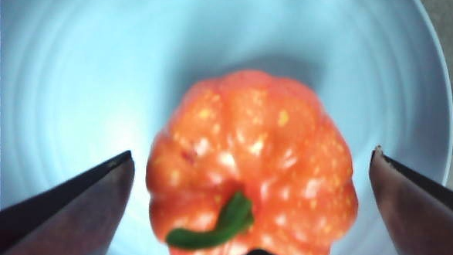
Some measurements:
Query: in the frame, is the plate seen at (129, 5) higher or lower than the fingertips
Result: Higher.
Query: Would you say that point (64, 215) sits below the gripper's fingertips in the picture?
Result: Yes.
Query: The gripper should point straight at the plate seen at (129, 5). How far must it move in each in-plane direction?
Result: 0.056 m to the left / 0.052 m up.
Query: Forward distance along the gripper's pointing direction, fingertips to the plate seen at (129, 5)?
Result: 0.048 m.
